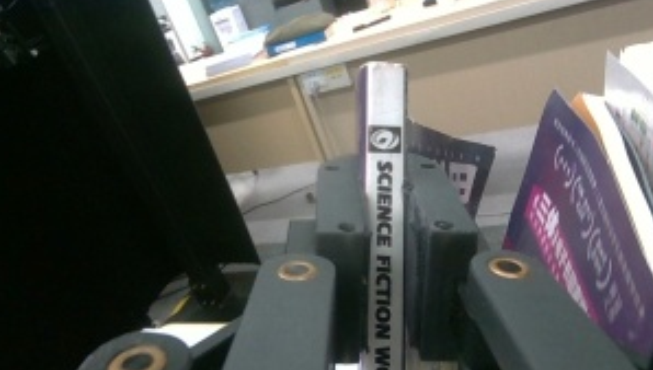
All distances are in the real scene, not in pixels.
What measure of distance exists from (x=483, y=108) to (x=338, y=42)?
1.604ft

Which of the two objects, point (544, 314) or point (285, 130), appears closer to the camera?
point (544, 314)

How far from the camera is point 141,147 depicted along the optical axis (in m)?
1.447

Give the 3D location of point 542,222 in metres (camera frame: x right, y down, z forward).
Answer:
(0.121, 0.021, 0.266)

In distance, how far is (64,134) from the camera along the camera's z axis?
4.488 ft

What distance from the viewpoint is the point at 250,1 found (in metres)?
4.357

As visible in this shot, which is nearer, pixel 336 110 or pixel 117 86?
pixel 117 86

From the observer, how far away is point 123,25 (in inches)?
51.20

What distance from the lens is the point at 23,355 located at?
4.025 feet

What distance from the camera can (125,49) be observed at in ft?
4.370

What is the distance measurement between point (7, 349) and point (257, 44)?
1197 millimetres

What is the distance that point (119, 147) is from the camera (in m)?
1.437

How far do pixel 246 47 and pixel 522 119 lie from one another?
102.0cm

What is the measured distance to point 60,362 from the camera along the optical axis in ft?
4.342

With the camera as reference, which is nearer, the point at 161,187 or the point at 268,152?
the point at 161,187

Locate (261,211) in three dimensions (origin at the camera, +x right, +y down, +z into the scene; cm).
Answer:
(-30.2, 12.1, 225.5)

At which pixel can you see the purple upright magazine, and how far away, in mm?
(384, 259), 91 mm

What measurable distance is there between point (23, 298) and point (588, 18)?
5.370 feet
